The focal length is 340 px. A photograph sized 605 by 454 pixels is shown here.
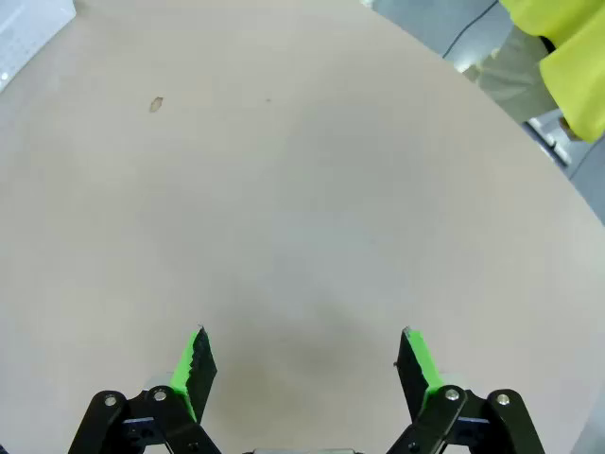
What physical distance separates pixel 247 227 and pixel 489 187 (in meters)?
0.23

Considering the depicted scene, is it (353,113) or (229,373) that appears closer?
(229,373)

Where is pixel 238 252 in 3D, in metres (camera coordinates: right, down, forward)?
(-0.048, 0.010, 0.250)

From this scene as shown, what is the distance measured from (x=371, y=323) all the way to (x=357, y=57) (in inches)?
9.56

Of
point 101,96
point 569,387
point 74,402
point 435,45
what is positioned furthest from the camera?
point 435,45

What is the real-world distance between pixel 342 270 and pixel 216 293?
0.10 meters

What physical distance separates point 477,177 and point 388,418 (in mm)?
229

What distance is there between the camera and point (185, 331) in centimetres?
23.4

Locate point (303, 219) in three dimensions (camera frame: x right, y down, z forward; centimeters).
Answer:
(0.0, -1.4, 26.1)

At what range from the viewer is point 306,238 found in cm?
25.9

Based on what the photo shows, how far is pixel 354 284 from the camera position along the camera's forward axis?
258mm

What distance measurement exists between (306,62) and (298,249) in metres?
0.17

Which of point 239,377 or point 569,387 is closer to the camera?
point 239,377

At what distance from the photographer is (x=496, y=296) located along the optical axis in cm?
27.6

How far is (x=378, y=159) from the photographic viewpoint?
27.9cm

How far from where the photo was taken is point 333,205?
0.873ft

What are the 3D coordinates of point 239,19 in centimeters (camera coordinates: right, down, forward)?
(-6.4, -21.6, 28.6)

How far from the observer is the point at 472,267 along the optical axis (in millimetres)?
276

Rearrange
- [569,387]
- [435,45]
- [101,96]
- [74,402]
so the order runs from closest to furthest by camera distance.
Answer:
1. [74,402]
2. [101,96]
3. [569,387]
4. [435,45]

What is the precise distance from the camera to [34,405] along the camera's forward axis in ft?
0.66

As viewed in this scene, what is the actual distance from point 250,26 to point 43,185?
0.789ft

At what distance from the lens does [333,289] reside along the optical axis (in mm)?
255

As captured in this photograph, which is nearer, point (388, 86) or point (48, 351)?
point (48, 351)
